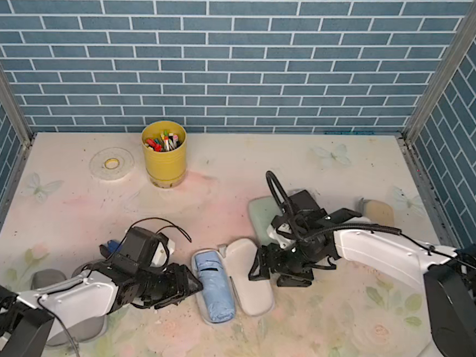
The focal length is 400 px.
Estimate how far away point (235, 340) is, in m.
0.853
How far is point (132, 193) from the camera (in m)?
1.099
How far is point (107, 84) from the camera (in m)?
1.130
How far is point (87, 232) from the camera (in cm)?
102.2
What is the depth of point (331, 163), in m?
1.178
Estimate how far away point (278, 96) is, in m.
1.166
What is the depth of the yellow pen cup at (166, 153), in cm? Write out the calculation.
True span ≈ 10.6 cm
Opposite edges: (144, 153), (187, 153)
Apparent span = 187 − 144 = 43 px
Depth = focal length × true span / apparent span = 400 × 10.6 / 43 = 98.6 cm
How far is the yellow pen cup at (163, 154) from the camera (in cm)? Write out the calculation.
True span ≈ 18.2 cm
Opposite edges: (163, 119), (163, 188)
Apparent span = 188 − 119 = 69 px
Depth = focal length × true span / apparent span = 400 × 18.2 / 69 = 105.5 cm
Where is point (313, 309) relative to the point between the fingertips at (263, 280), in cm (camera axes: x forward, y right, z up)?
0.9, 11.3, -6.6
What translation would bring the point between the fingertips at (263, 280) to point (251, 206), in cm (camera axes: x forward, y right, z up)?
14.2, -0.8, 15.0
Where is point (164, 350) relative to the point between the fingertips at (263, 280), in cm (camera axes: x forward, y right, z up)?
-5.2, -21.2, -13.0
